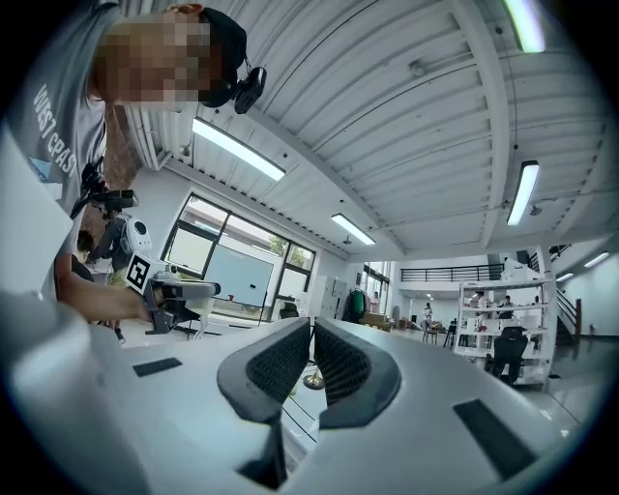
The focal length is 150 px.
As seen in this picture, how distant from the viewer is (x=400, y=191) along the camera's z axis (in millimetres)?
1849

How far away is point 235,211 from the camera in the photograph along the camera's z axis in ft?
9.848

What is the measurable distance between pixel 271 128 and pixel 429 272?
6.404 m

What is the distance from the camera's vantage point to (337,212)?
2.769 meters

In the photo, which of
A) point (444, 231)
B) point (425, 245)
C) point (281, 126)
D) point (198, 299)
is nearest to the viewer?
point (198, 299)

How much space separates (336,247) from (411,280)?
11.677 feet

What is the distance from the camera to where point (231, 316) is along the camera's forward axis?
2846mm

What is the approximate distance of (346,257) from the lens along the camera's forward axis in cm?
478.4

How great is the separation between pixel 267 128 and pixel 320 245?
3179 mm

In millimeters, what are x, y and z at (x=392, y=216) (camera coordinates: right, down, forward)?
(1479, -553, 2432)

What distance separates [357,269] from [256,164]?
4.720m

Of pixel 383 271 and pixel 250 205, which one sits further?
pixel 383 271

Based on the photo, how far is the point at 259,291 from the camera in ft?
8.751

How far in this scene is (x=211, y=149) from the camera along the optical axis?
176.9cm

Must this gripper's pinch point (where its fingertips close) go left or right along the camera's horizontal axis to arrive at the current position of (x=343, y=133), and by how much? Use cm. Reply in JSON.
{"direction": "right", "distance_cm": 36.0}

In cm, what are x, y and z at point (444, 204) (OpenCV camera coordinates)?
(205.3, -64.7, 174.3)

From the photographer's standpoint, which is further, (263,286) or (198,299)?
(263,286)

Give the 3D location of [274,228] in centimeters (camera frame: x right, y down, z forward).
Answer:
(-88.7, -43.8, 350.6)

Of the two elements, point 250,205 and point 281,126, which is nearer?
point 281,126

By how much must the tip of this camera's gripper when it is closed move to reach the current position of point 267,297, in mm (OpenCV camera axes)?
(-1044, 1186, 3289)

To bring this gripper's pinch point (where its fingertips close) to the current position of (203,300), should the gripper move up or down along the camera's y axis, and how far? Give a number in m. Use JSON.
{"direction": "down", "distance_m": 0.060}

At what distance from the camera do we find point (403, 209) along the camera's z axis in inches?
85.42

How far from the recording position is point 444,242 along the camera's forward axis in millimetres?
2678

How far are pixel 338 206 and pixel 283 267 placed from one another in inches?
82.93

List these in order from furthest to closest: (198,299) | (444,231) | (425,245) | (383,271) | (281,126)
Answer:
(383,271) > (425,245) > (444,231) > (281,126) > (198,299)

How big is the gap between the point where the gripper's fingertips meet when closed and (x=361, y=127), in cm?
173.5

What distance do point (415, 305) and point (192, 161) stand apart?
8.913 m
